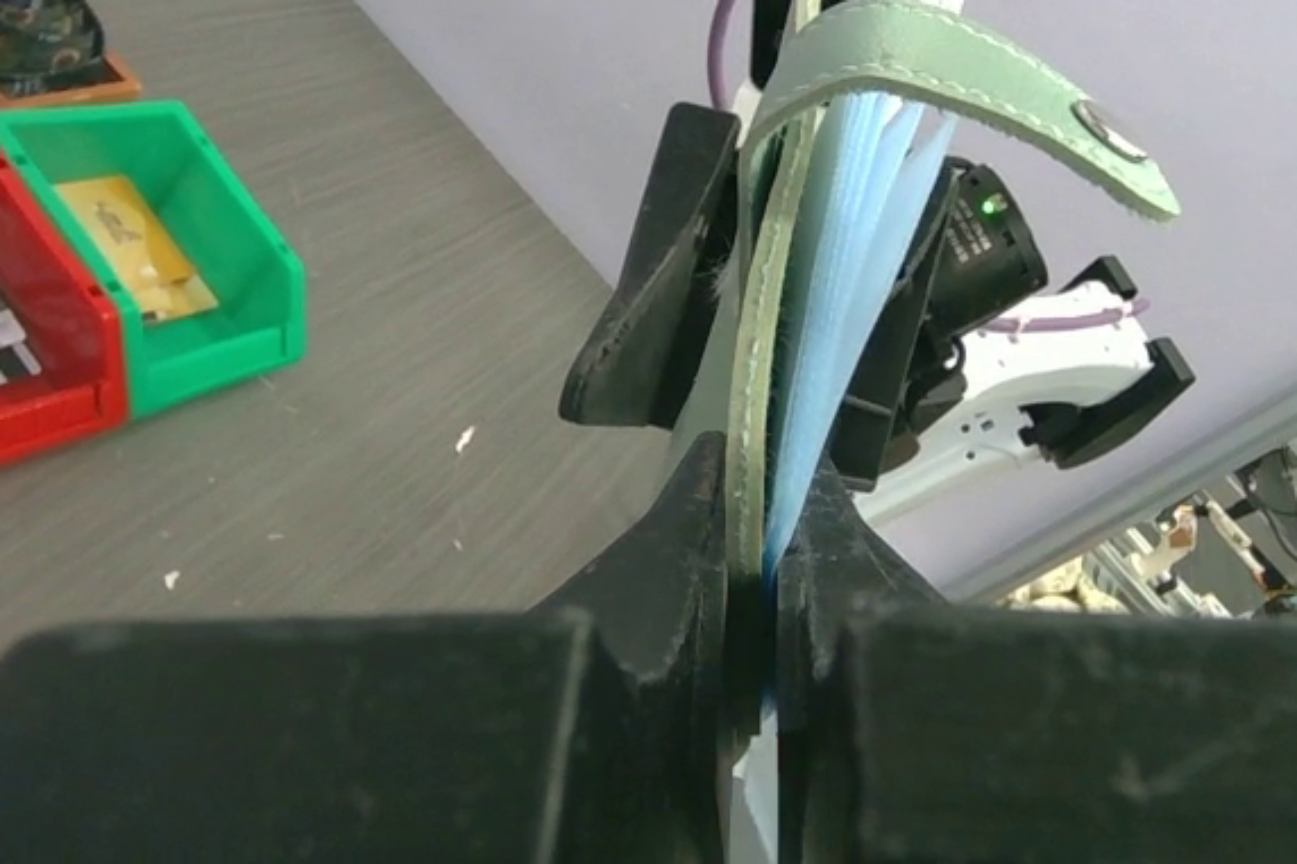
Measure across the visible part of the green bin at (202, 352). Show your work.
Actual size ≈ 18.7 cm
Edges: (98, 106), (237, 381)
Size in the image = √((237 - 98)² + (381 - 106)²) = 308 px
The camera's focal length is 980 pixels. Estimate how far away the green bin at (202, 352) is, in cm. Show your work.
Distance from the camera = focal length × actual size / size in the image = 980 × 18.7 / 308 = 59.5 cm
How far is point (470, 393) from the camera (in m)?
0.768
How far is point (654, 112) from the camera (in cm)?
93.0
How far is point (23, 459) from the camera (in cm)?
51.8
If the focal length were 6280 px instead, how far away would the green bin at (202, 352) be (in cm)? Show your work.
Distance from the camera = focal length × actual size / size in the image = 6280 × 18.7 / 308 = 381.3 cm
